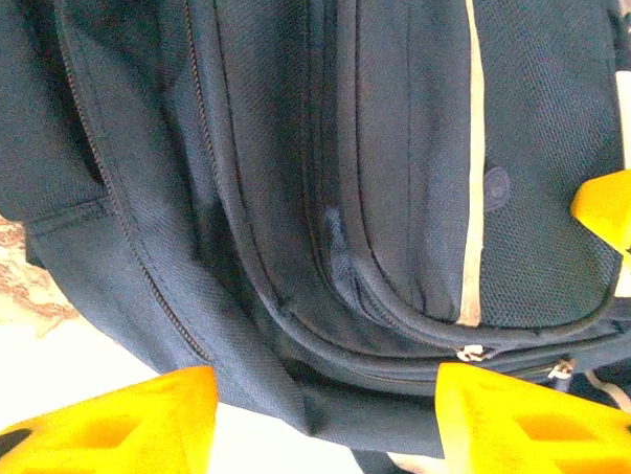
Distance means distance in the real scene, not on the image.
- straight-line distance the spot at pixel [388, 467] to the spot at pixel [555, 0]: 26.1 centimeters.
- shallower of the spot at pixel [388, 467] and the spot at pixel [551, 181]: The spot at pixel [551, 181].
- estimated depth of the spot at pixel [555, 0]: 17.7 centimeters.
